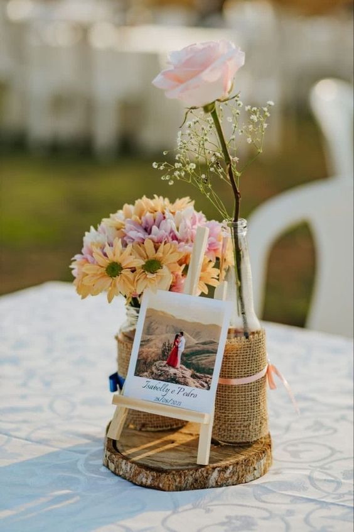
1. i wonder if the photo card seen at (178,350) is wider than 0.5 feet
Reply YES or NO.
NO
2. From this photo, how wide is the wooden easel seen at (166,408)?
Around 0.3 feet
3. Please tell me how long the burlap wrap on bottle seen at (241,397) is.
Around 0.4 feet
